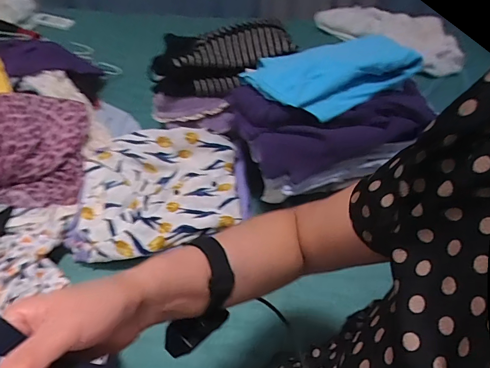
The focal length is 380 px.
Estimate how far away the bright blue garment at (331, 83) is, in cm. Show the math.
Edges: (258, 92), (422, 57)
Actual size ≈ 30.2 cm
Size in the image = √((422 - 258)² + (92 - 57)²) = 168 px
Distance = focal length · actual size / size in the image = 380 · 30.2 / 168 = 68.3 cm
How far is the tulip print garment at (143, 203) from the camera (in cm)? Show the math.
Edges: (73, 220), (240, 220)
Actual size ≈ 32.0 cm
Size in the image = 240 - 73 = 167 px
Distance = focal length · actual size / size in the image = 380 · 32.0 / 167 = 72.8 cm
